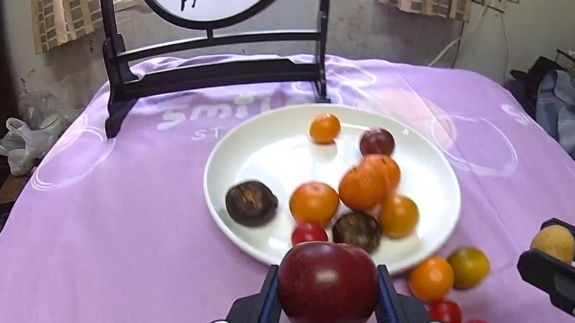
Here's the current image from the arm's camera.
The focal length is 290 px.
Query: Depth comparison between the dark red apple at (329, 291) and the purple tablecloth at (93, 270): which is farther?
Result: The purple tablecloth.
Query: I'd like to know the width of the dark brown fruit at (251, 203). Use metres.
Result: 0.045 m.
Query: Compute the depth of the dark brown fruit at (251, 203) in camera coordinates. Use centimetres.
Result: 24.1 cm.
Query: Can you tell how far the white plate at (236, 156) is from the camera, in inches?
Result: 12.1 in.
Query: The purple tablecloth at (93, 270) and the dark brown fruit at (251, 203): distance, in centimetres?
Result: 17.2 cm.
